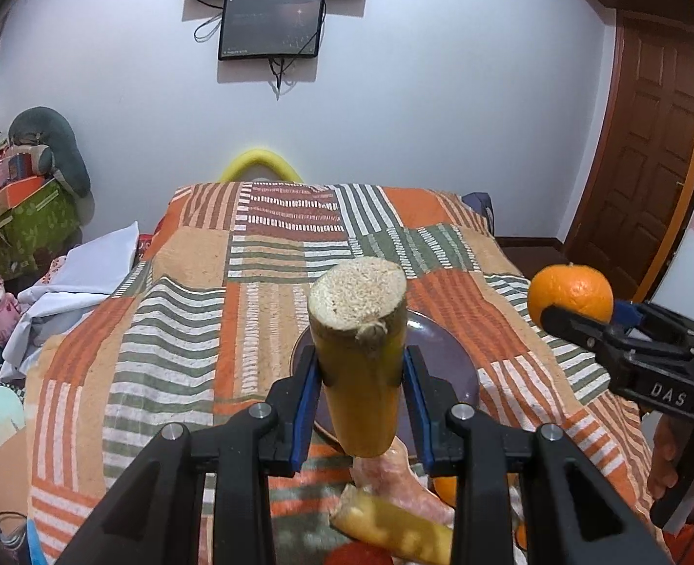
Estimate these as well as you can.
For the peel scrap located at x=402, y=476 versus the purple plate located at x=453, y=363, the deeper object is the purple plate.
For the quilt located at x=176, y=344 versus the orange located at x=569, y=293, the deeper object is the quilt.
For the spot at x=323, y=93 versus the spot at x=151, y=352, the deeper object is the spot at x=323, y=93.
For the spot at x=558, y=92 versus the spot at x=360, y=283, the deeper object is the spot at x=558, y=92.
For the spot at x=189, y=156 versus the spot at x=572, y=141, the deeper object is the spot at x=572, y=141.
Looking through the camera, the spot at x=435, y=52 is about 1023 mm away.
